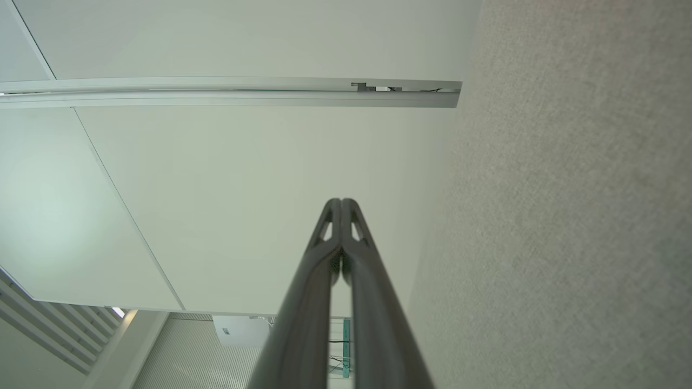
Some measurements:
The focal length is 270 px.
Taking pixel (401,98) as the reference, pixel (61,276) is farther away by 43.3 cm.
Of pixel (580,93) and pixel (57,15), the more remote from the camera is pixel (57,15).
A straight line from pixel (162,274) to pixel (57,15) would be 89.8 cm long.
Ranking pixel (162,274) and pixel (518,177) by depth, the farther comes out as pixel (162,274).
